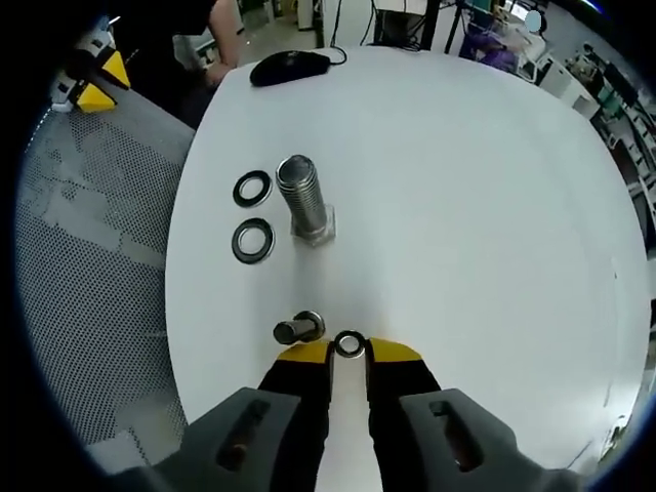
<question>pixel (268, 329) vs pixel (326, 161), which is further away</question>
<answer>Pixel (326, 161) is deeper.</answer>
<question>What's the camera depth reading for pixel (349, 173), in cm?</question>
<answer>That's 16.6 centimetres.</answer>
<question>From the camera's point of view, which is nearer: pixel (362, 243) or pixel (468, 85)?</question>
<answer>Pixel (362, 243) is nearer the lens.</answer>
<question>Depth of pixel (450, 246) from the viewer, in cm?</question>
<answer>Its depth is about 14.5 centimetres.</answer>
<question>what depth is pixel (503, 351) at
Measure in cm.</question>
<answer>I'd estimate 11.9 centimetres.</answer>
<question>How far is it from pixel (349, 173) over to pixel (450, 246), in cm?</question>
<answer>Somewhere around 9.6 centimetres.</answer>
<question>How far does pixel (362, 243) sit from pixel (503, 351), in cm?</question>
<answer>I get 14.4 centimetres.</answer>
